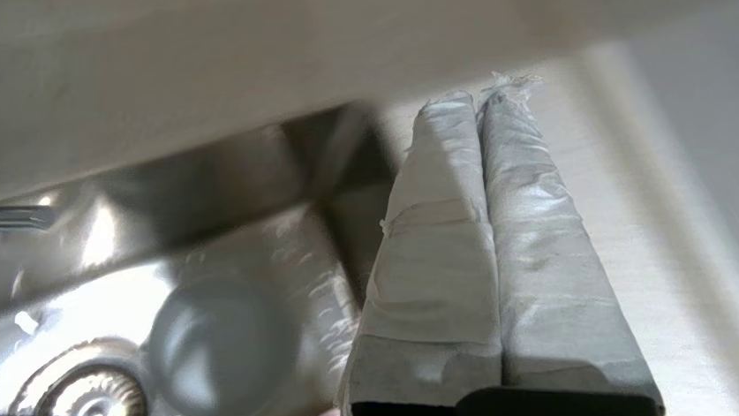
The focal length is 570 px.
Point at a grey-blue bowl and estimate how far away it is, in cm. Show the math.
Position in the image: (219, 350)
Edges: (199, 279), (252, 415)
Apparent size = √((252 − 199)² + (415 − 279)²) = 146 px
Actual size ≈ 13.2 cm
Distance = focal length × actual size / apparent size = 570 × 13.2 / 146 = 51.5 cm
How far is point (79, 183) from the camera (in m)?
0.318
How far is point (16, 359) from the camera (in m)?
0.466
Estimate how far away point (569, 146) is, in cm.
44.3
